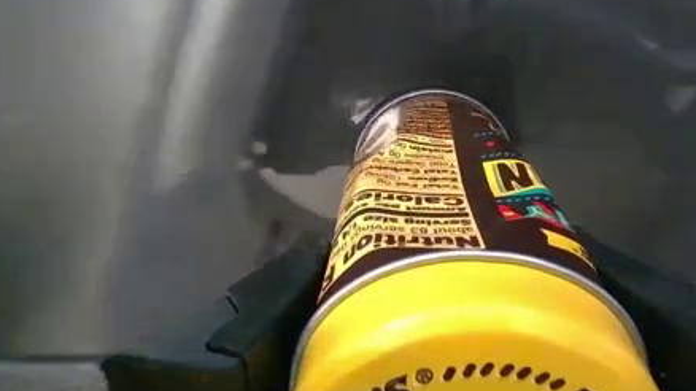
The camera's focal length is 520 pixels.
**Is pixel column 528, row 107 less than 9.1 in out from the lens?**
yes

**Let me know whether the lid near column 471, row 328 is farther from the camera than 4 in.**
no

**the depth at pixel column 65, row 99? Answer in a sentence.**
Pixel column 65, row 99 sits about 7 in away.

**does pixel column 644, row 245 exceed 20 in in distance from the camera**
no

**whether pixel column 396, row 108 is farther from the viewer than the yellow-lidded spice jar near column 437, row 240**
yes

